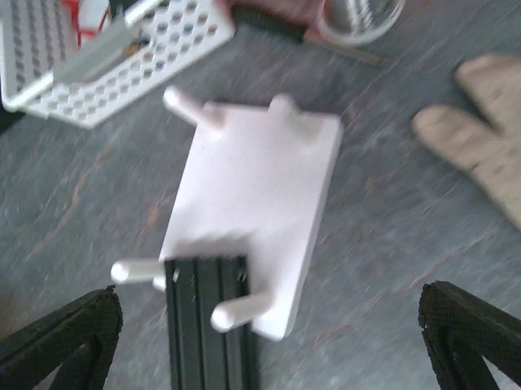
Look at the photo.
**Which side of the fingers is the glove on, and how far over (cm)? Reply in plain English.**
The lateral move that lines the hand up with the glove is 13.0 cm right.

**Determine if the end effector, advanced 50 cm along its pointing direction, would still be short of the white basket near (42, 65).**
no

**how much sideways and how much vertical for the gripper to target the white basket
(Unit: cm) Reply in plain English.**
In the wrist camera view, aligning the jaws with the white basket takes a move of 22.5 cm left and 4.6 cm up.

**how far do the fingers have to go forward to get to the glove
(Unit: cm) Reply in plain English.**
Along the gripper's pointing direction, the glove lies ahead of the fingertips by 10.7 cm.

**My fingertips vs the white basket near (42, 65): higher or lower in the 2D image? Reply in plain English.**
The fingertips are lower in the 2D image.

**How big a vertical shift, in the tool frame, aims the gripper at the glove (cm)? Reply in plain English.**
To bring the jaws onto the glove vertically in the wrist view, the gripper should travel 1.2 cm up.

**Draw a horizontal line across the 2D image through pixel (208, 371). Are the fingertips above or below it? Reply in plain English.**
The fingertips appear above pixel (208, 371) in the 2D image.

